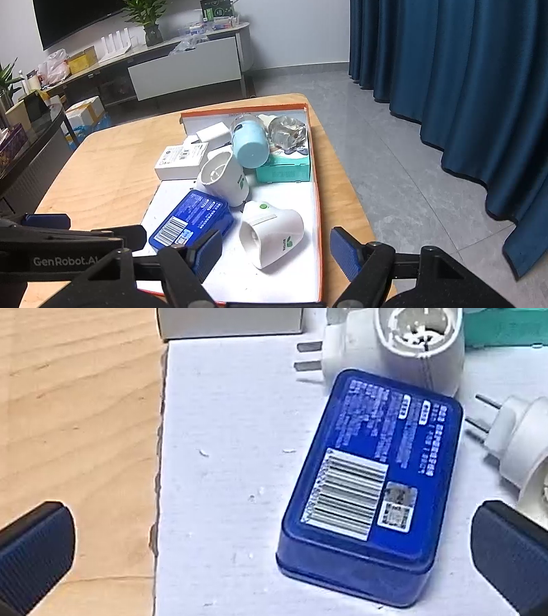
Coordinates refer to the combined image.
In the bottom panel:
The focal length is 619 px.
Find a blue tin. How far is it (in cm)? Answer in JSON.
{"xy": [372, 482], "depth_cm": 22.6}
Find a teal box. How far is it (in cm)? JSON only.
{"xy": [520, 316], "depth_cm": 30.8}
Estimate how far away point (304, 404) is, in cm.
28.7
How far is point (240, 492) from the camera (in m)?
0.25
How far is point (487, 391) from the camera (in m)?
0.30
